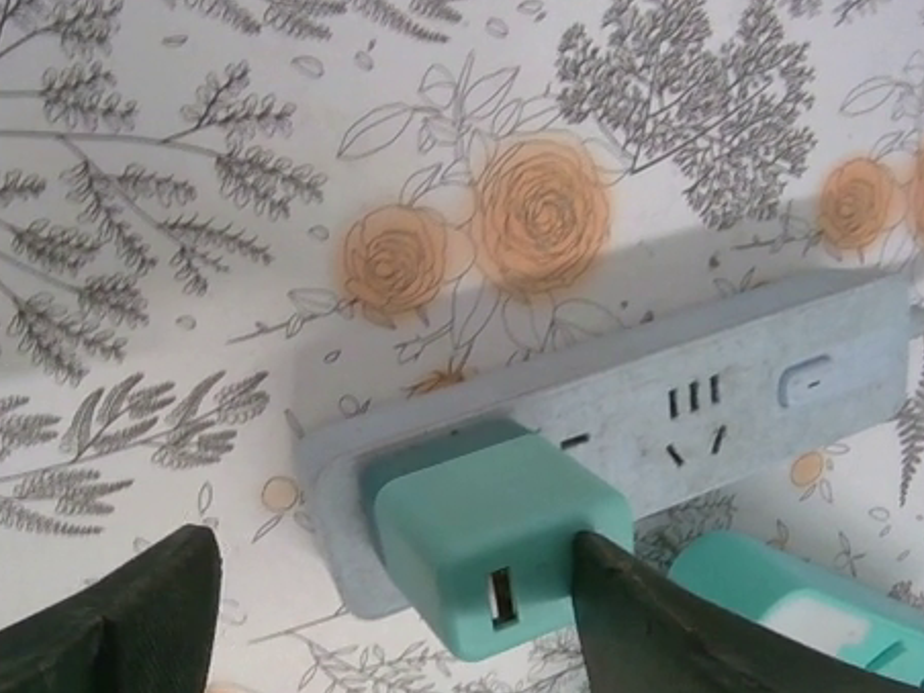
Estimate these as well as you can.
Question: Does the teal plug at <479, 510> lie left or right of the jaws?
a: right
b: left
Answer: a

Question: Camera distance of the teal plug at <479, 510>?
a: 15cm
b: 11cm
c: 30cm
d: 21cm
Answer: a

